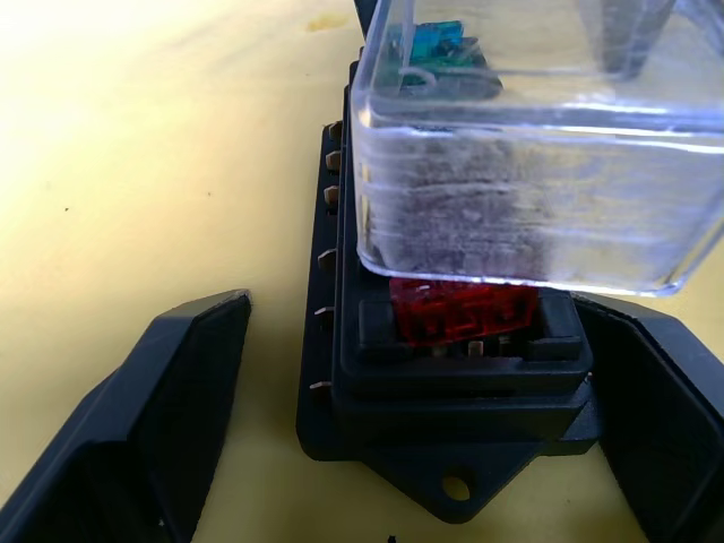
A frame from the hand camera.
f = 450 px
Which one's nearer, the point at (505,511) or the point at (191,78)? The point at (505,511) is nearer the lens.
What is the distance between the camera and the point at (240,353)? The point at (240,353) sits about 9.5cm away.
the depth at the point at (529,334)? 6.8cm.
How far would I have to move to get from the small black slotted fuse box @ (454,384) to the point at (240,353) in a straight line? Around 4.9cm.
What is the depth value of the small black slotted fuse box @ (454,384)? Roughly 6.7cm.
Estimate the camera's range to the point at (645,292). The depth is 5.8cm.
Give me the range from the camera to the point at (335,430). About 7.8cm from the camera.
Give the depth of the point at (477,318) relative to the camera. The camera is 6.8cm from the point at (477,318).
